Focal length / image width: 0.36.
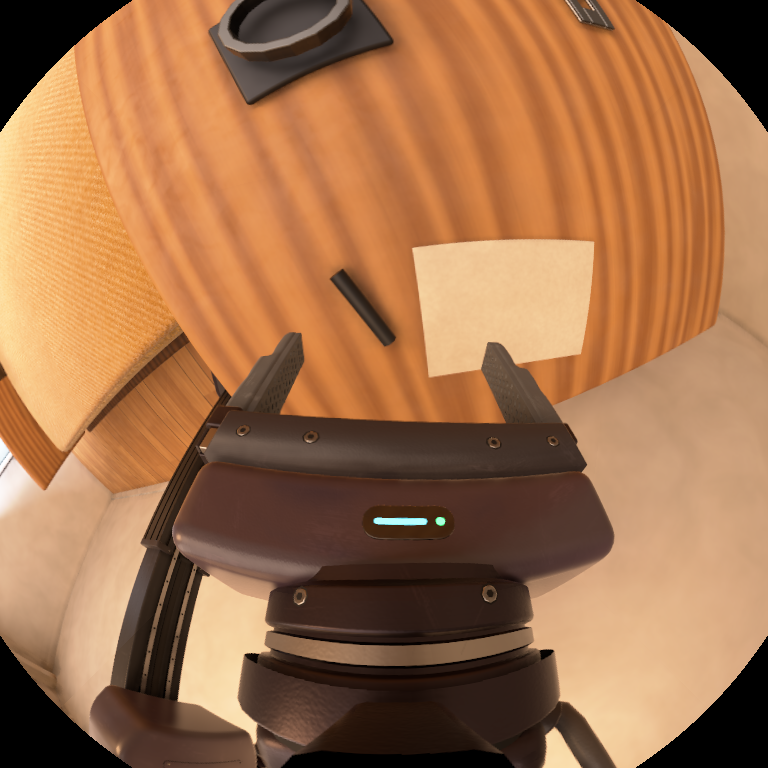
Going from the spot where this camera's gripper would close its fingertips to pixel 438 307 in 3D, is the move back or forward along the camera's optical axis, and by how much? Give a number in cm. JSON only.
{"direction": "forward", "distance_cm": 9.4}

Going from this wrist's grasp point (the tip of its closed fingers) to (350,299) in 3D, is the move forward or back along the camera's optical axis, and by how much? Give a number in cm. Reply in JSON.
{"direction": "forward", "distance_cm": 7.5}

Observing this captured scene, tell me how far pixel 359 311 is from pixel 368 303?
11 mm

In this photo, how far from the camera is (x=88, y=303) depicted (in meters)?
0.396

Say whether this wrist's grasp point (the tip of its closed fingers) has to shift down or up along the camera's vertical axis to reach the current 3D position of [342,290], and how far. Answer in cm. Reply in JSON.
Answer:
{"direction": "up", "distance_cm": 6.3}

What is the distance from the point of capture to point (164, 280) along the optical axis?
0.737ft

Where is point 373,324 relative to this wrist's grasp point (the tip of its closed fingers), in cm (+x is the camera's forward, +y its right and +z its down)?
(8.9, -1.6, -3.5)

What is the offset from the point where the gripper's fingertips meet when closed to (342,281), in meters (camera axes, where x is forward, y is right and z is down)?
(0.065, -0.043, -0.069)

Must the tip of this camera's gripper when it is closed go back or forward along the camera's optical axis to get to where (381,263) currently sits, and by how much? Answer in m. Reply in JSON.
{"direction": "forward", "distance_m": 0.071}

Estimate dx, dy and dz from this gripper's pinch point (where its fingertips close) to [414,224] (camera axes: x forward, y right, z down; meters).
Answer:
(0.050, 0.020, -0.119)

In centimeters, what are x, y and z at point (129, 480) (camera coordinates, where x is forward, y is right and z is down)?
(195.0, -274.2, 104.0)

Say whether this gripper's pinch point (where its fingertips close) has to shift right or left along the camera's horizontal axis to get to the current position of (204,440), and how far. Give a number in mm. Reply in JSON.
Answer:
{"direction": "left", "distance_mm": 68}

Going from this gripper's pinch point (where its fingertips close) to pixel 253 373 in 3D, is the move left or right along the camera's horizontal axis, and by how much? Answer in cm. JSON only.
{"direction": "left", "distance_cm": 6.7}

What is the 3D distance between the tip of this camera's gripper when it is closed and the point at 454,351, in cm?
14.0

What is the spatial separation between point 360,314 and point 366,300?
1.4 cm

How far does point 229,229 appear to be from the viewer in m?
0.205

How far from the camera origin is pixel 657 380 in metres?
0.810

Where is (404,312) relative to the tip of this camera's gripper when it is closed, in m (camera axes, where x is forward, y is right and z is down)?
(0.099, 0.013, -0.049)

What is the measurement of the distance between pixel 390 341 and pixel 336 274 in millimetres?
81

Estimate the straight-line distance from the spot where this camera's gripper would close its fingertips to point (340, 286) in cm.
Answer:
10.4
